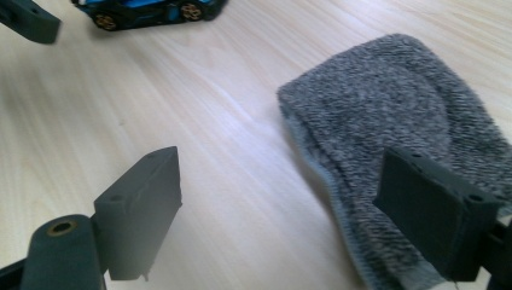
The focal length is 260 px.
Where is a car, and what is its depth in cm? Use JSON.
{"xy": [114, 15], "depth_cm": 25.4}
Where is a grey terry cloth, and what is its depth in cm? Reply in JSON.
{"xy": [383, 98], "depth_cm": 15.0}
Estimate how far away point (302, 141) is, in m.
0.161
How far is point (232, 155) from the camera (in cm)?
18.8
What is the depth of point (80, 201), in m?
0.187
